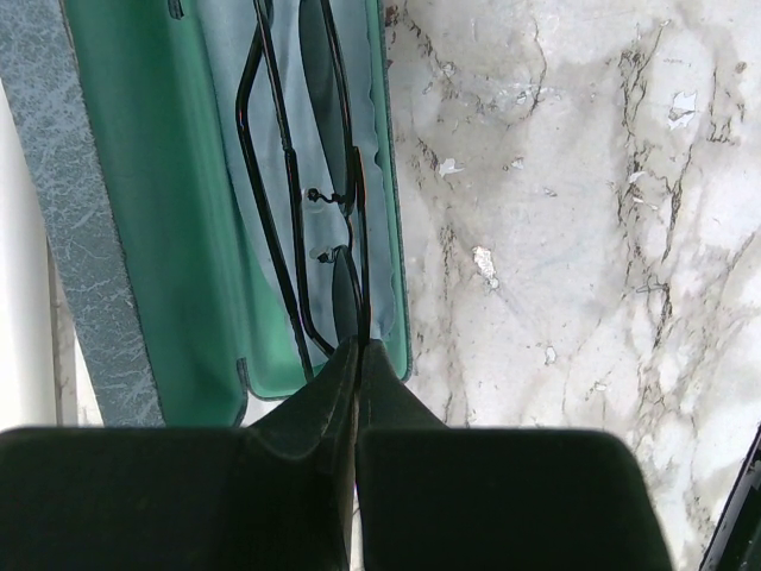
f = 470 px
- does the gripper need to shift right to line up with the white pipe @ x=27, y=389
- no
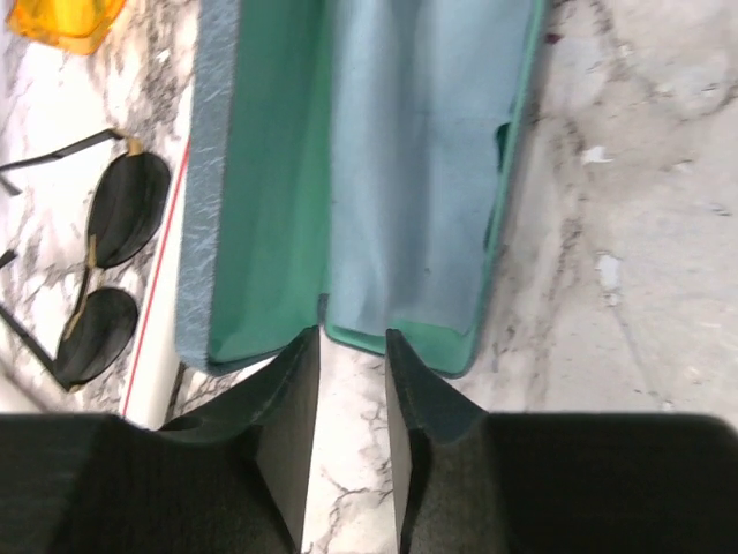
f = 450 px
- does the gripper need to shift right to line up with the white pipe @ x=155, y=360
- no
